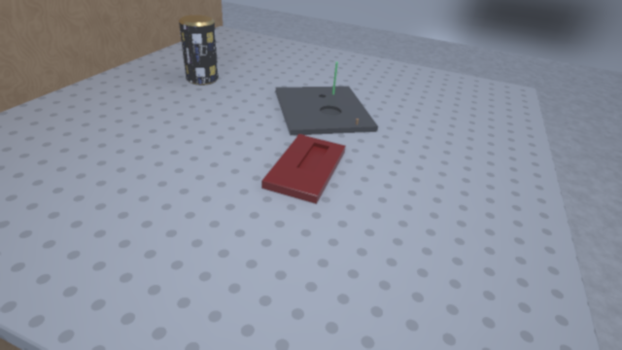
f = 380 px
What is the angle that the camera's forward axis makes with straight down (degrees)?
54°
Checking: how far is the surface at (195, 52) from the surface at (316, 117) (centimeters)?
27.2 centimetres
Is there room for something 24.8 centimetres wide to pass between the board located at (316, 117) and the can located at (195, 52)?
no
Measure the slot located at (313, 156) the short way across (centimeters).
2.6 centimetres
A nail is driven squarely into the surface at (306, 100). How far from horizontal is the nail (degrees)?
90°
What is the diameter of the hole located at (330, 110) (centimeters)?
4.1 centimetres
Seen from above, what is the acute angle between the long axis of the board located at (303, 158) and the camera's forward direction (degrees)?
17°
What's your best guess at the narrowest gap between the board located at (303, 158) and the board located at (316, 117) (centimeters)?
1.8 centimetres
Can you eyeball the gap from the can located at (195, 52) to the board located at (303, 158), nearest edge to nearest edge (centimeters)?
27.2 centimetres
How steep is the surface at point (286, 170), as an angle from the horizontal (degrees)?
0°
